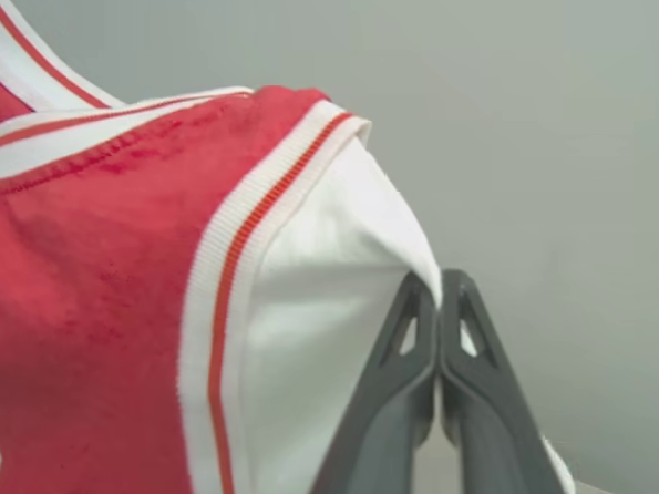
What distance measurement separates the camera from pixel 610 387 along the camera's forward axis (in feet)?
1.906

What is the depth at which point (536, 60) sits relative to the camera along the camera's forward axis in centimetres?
43.6

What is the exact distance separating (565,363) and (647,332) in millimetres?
101

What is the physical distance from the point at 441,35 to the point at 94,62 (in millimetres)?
406

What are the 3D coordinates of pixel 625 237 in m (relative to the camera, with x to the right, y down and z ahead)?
(0.283, -0.008, 0.483)

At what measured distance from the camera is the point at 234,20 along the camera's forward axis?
0.546 metres

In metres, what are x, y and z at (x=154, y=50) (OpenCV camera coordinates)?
(-0.183, -0.209, 0.606)

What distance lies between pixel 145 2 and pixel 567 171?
17.94 inches

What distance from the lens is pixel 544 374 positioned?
0.612m

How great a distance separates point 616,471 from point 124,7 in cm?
78.8

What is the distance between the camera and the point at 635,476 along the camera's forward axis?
63.7 cm

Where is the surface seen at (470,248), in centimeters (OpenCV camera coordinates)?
(15.1, 0.3, 56.4)

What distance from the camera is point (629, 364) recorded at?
21.88 inches

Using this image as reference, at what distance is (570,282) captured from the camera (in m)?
0.534

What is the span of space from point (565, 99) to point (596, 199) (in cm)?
10.2

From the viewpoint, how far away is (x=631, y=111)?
42.2 cm

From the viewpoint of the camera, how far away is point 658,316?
1.676ft
